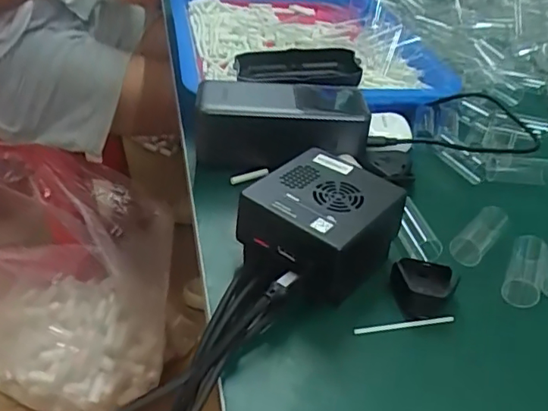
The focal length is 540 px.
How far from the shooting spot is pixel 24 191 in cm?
88.9

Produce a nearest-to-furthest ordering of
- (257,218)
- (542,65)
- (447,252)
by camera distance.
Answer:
(257,218)
(447,252)
(542,65)

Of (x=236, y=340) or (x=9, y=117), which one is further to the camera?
(x=9, y=117)

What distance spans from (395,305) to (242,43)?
36.9cm

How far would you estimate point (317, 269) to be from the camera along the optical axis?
29.8 centimetres

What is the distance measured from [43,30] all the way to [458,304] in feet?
2.658

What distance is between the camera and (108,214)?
3.144 feet

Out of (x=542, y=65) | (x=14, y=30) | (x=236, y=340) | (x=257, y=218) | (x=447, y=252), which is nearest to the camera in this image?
(x=236, y=340)

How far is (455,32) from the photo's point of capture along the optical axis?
592 mm

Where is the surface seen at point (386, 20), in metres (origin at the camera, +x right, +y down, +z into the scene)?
(0.125, -0.206, 0.595)

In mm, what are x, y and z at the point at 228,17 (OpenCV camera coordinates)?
(-52, -216, 622)

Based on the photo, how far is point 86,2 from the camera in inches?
35.63

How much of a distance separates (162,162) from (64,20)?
776mm

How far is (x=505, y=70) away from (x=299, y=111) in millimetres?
294

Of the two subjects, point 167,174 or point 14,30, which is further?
point 167,174

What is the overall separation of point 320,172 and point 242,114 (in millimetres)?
93

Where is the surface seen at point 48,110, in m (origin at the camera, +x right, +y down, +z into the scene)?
(-0.360, -0.152, 0.880)

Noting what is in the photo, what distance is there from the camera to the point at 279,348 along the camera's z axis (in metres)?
0.289

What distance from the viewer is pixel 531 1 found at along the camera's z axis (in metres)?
0.749

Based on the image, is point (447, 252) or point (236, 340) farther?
point (447, 252)

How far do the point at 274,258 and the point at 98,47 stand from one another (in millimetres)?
709

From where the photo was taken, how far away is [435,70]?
519mm

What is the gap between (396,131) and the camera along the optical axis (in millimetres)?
431
